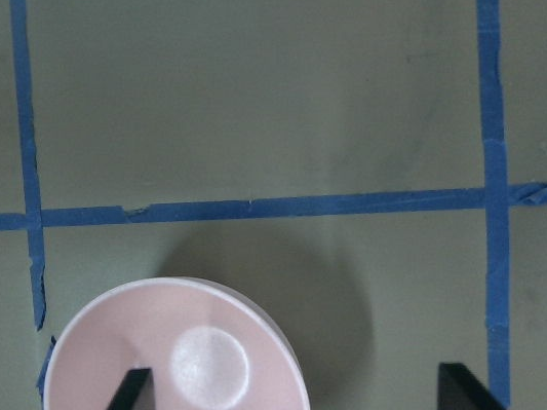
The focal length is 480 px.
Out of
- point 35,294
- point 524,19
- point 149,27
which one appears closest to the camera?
point 524,19

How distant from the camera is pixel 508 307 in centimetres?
23.1

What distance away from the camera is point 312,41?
23.6 centimetres

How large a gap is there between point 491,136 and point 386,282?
85 mm

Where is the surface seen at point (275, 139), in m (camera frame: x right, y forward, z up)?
(0.001, 0.242, 0.033)

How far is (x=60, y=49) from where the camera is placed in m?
0.26

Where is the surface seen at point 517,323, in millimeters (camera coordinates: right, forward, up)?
(116, 231, -56)

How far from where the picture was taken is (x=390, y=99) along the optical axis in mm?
232

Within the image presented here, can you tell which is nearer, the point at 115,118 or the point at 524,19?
the point at 524,19

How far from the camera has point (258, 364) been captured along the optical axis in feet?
0.81

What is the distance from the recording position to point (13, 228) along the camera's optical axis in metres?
0.27

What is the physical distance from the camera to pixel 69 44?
0.837 feet

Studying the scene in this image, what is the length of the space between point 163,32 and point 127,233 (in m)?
0.11

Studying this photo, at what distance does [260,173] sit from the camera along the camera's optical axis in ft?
0.80

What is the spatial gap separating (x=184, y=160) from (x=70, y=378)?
0.394 feet

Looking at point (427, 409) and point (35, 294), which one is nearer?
point (427, 409)

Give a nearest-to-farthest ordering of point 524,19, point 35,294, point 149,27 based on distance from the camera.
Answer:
1. point 524,19
2. point 149,27
3. point 35,294

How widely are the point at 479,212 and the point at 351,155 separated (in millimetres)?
66

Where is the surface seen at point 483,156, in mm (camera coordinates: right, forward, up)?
(99, 228, 23)

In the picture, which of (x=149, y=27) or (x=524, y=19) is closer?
(x=524, y=19)

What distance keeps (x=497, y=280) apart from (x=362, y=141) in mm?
92

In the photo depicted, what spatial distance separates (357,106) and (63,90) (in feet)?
0.52

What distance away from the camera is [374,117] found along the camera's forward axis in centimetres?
23.4
